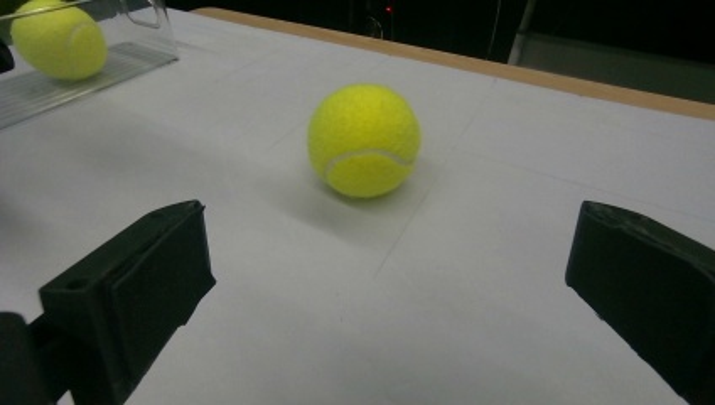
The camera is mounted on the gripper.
How much is the width of the tennis ball at (363,129)? Round it. Don't use digits.
Six centimetres.

Camera distance of the tennis ball at (363,129)? Round it. Don't use digits.
Nineteen centimetres.

